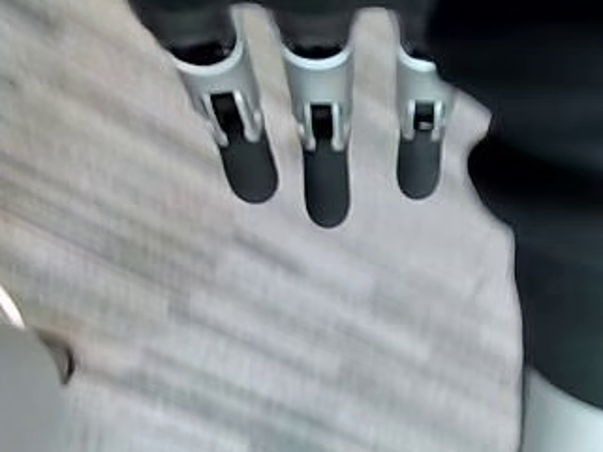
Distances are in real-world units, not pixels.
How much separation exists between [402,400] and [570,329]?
0.561 metres

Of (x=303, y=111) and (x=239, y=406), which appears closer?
(x=303, y=111)

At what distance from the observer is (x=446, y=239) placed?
2.170 ft

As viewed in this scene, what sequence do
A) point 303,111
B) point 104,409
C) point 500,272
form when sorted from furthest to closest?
point 500,272 > point 104,409 > point 303,111

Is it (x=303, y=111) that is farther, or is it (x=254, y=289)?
(x=254, y=289)

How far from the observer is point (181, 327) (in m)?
0.563

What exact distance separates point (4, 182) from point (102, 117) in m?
0.103

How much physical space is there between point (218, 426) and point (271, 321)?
0.115 metres

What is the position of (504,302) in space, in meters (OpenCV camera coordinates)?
(0.247, 0.092, 0.666)

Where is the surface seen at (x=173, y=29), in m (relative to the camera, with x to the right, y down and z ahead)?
(-0.023, -0.036, 0.119)

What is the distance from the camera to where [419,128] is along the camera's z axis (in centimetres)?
16.7

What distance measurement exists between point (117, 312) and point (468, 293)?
0.379 metres

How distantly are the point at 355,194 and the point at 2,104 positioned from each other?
13.09 inches

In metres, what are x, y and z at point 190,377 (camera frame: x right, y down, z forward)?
(-0.105, 0.146, 0.554)

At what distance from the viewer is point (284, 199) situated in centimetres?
61.9

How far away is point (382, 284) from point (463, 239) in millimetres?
121

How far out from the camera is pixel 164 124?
1.978 ft

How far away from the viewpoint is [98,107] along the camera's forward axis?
0.590 meters

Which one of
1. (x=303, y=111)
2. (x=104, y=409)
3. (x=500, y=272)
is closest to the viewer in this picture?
(x=303, y=111)

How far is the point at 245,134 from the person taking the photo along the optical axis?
6.65 inches

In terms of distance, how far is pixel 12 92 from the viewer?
0.573 metres

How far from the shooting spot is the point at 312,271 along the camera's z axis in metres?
0.610
